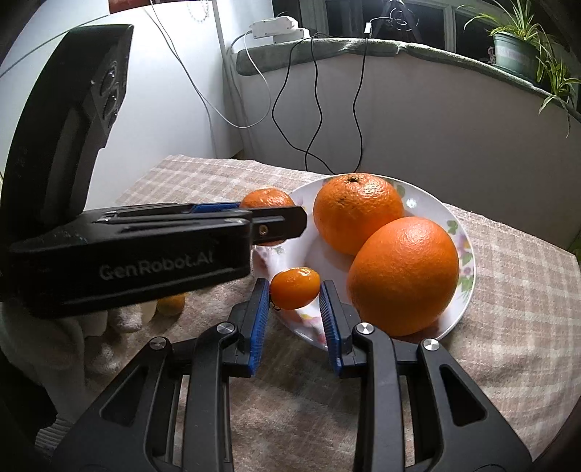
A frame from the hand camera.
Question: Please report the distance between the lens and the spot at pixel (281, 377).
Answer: 12.8 cm

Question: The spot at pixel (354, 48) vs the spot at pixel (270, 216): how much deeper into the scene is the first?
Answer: 22.7 cm

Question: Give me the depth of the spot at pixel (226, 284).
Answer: 19.1 cm

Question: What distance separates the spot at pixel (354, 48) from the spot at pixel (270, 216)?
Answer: 46.2 cm

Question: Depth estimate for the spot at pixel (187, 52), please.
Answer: 38.4 cm

